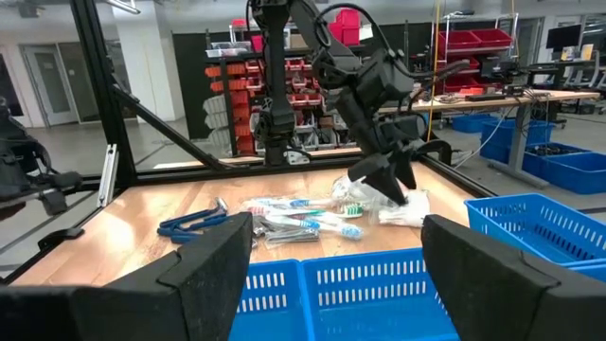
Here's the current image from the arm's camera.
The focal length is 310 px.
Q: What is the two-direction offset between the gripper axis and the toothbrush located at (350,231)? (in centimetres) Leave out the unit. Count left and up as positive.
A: -5.6, -18.5
